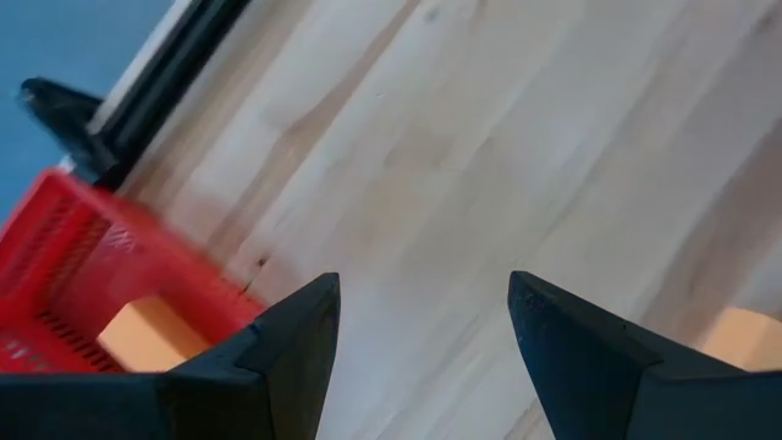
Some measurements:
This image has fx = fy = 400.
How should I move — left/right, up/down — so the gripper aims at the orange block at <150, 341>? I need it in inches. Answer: 6.2 inches to the left / 3.6 inches down
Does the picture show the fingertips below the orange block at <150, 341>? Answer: no
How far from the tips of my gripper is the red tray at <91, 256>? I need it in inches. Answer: 10.5 inches
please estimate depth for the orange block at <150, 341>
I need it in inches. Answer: 9.3 inches
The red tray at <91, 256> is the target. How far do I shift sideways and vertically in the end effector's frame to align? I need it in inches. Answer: 8.5 inches to the left / 2.2 inches down
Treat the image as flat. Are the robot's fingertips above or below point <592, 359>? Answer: above
